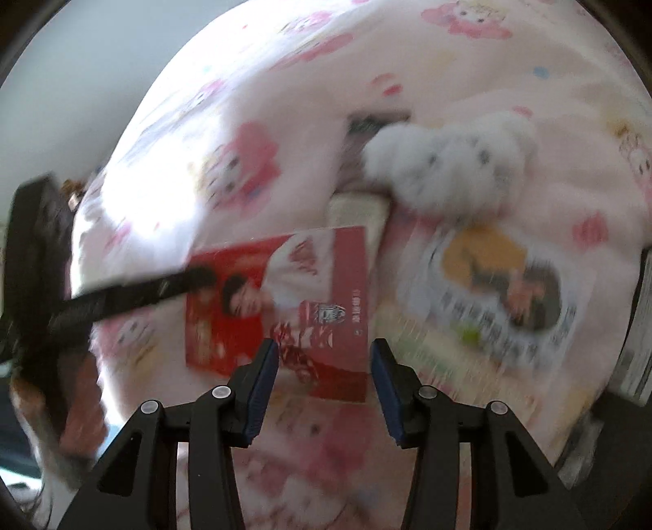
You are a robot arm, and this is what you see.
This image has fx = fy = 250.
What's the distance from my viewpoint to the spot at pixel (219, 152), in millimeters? 204 millimeters
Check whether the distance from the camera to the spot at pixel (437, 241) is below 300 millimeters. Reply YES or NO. YES
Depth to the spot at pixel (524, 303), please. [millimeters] 101 millimeters
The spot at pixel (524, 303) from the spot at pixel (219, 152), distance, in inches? 10.4 inches
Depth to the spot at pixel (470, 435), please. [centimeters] 6.0 centimeters
